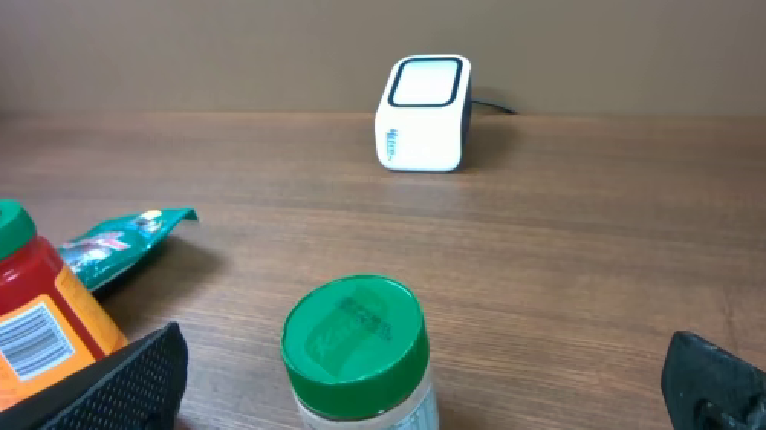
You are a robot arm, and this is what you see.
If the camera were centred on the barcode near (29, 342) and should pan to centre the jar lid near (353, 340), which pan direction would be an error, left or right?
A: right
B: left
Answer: B
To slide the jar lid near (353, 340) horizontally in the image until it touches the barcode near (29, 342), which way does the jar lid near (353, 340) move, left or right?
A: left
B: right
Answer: A
